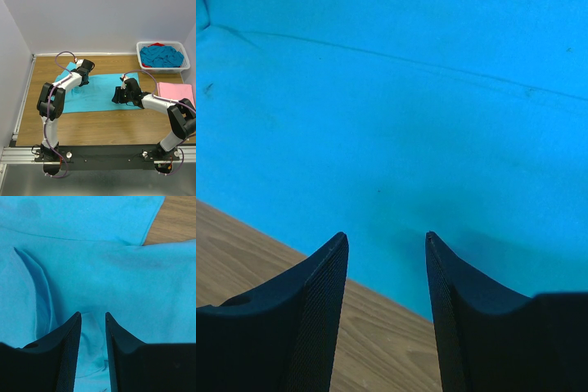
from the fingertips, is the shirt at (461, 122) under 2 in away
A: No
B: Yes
A

